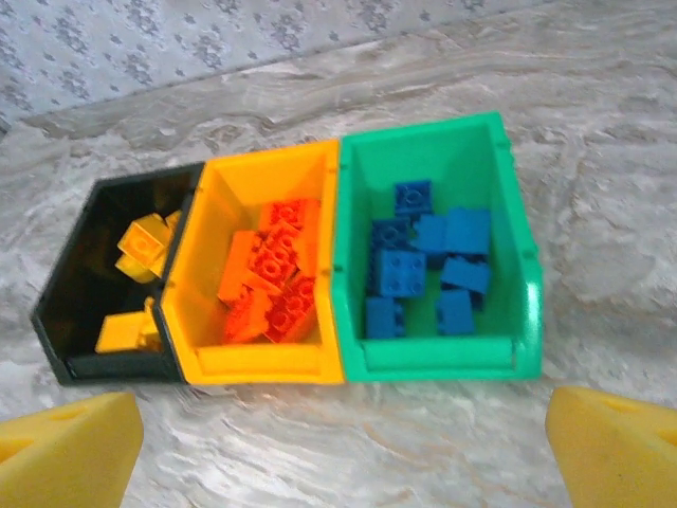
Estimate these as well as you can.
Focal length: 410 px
Input: Where's the red-orange lego at 292,316 relative to the claw, left or right?
Output: The answer is left.
Input: Do I correct left or right to get aligned with the orange-yellow bin at 236,184?
Output: From what I can see, left.
